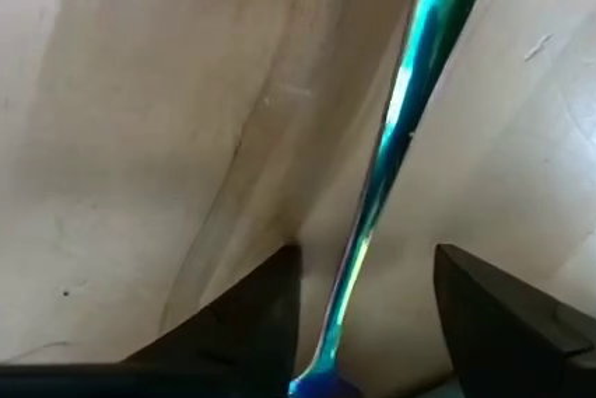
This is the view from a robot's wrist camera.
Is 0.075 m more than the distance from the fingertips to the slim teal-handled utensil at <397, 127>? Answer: Yes.
